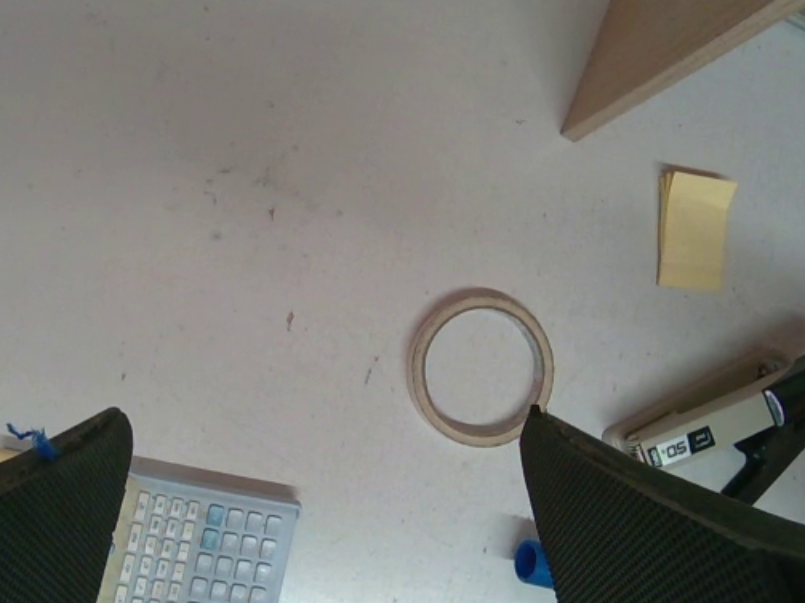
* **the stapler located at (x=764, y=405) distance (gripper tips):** 34.6 cm
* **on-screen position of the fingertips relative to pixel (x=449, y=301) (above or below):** below
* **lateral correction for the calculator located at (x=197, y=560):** left
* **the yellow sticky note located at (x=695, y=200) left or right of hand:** right
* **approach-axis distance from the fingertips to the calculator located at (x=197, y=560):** 4.5 cm
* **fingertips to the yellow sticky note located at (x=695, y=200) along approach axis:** 26.2 cm
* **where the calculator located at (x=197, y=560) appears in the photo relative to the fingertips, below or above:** below
